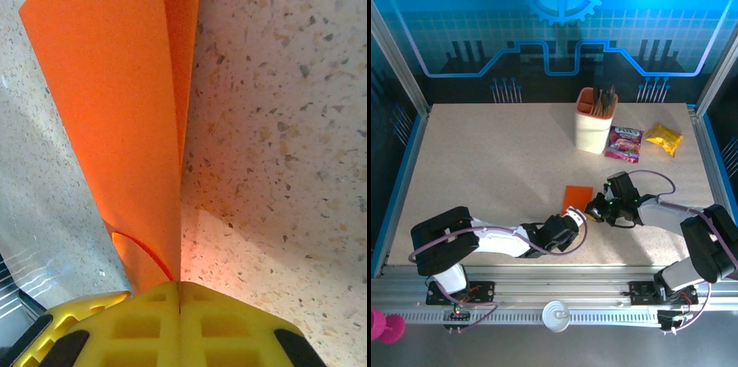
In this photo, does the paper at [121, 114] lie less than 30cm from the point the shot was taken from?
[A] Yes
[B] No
[A] Yes
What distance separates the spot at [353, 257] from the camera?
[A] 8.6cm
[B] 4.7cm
[A] 8.6cm
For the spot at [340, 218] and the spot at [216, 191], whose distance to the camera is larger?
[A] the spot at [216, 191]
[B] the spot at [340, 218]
[A] the spot at [216, 191]
